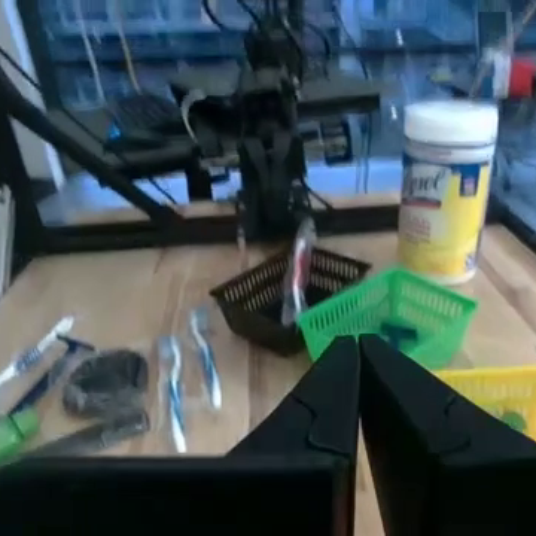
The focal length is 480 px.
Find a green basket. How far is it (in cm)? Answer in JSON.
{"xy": [399, 298], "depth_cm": 55.7}
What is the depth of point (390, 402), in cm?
7.5
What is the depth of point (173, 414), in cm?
43.6
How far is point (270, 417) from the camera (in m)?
0.066
